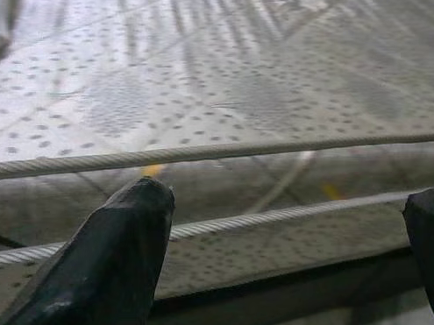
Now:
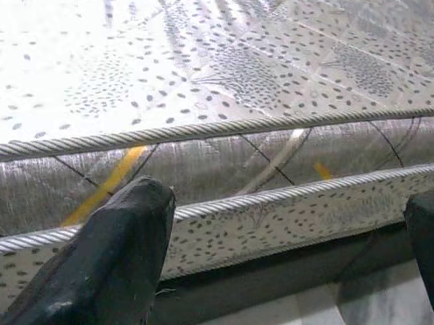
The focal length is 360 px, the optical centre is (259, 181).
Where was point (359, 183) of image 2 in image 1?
[367, 205]
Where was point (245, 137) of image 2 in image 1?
[255, 157]
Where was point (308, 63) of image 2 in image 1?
[318, 89]
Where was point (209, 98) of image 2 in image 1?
[222, 121]
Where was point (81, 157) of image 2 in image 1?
[101, 173]
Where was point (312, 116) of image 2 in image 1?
[320, 139]
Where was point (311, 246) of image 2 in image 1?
[320, 268]
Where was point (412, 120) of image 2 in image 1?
[419, 144]
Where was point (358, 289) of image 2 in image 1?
[369, 315]
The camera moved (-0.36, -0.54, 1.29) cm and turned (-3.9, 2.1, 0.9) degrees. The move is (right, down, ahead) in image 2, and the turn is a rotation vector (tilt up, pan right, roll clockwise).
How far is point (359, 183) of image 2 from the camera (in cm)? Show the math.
Match in image 1: (367, 205)
Lens distortion: small
With the camera's turn undone = (367, 205) rotated by (3.9, -2.1, -0.9) degrees = (353, 179)
Shift in x = 353 − 359 = -6 px, too small to triangulate
Estimated depth ≈ 40.2 cm
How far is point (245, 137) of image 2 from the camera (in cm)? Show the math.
Match in image 1: (255, 157)
Lens distortion: small
With the camera's turn undone = (255, 157) rotated by (3.9, -2.1, -0.9) degrees = (241, 132)
Shift in y = 132 − 137 = -5 px, too small to triangulate
Estimated depth ≈ 32.3 cm
